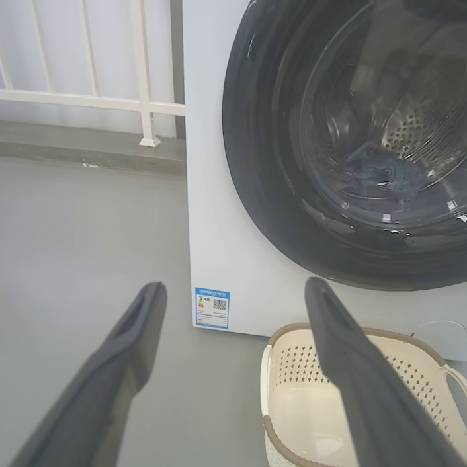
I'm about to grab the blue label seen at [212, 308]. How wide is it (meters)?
0.066 meters

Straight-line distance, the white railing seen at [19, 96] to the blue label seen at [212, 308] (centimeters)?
127.9 centimeters

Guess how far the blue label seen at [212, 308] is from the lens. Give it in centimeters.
63.9 centimeters

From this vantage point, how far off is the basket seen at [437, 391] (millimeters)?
504 millimeters

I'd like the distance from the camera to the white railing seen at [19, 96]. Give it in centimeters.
124.7 centimeters

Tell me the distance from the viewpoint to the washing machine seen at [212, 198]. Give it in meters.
0.493 meters

